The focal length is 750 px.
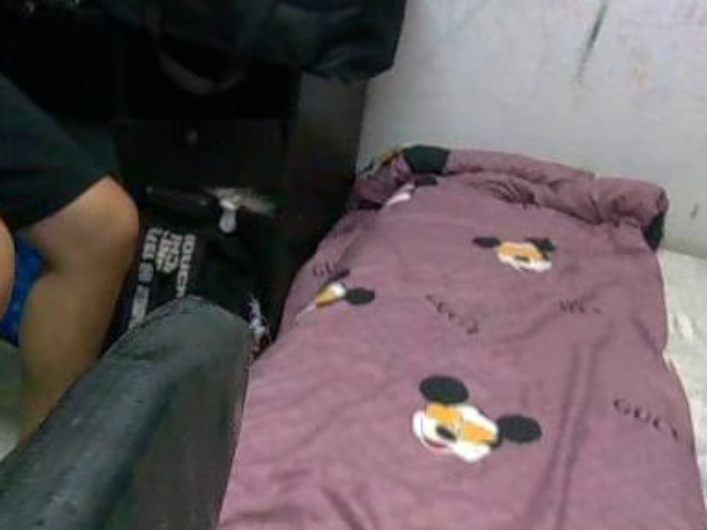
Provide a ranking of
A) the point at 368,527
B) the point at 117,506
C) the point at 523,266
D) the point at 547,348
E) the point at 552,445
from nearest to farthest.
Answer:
the point at 117,506, the point at 368,527, the point at 552,445, the point at 547,348, the point at 523,266

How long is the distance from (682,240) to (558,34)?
17.82 inches

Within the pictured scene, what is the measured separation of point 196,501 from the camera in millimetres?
82

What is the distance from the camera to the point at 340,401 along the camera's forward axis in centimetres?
75.3

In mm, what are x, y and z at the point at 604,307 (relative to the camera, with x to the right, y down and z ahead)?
(353, 60, 1025)

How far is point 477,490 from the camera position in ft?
2.13

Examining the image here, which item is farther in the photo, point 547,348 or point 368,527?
point 547,348

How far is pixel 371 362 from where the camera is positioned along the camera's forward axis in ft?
2.71

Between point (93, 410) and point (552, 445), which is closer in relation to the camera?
point (93, 410)

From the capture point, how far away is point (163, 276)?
1.28 m

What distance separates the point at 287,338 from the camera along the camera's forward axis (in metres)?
0.88

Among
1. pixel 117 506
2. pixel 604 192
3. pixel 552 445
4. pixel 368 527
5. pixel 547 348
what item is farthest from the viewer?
pixel 604 192

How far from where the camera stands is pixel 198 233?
1.27 meters

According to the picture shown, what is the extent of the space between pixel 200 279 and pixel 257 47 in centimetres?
40.7

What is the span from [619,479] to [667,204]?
73.7 centimetres

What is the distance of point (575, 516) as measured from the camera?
624 mm

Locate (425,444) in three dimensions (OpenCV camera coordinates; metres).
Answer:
(0.069, 0.171, 0.705)

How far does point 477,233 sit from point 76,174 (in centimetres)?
58.6

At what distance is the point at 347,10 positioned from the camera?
41.92 inches

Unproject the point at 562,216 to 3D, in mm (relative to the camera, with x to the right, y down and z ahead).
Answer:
(369, -84, 1306)

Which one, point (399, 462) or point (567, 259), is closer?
point (399, 462)

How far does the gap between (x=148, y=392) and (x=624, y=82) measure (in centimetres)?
140.4

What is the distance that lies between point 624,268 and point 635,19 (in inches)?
18.03
